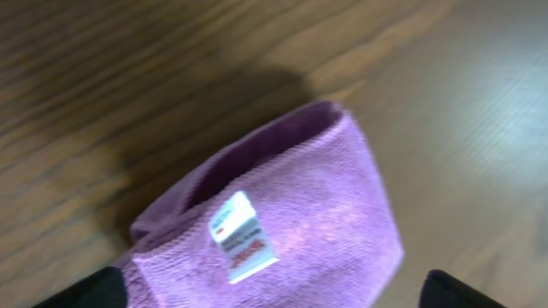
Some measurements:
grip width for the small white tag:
1.9 centimetres
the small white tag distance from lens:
14.1 centimetres
